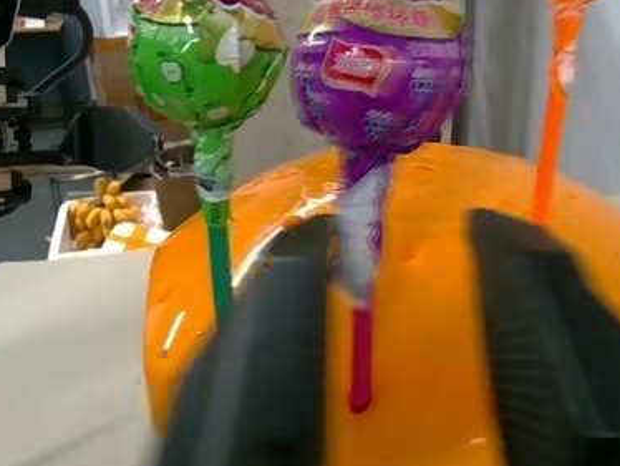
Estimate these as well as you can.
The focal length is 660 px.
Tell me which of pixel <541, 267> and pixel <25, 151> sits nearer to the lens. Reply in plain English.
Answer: Pixel <541, 267> sits closer.
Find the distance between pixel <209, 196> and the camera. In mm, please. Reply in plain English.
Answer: It's roughly 148 mm from the lens.
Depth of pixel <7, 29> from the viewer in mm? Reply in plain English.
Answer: Around 280 mm.
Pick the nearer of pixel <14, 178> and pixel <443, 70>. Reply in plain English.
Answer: Going with pixel <443, 70>.
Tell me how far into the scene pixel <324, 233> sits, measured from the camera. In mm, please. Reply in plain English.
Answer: Approximately 90 mm.
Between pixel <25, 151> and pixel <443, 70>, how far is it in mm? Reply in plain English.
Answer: Looks like 217 mm.
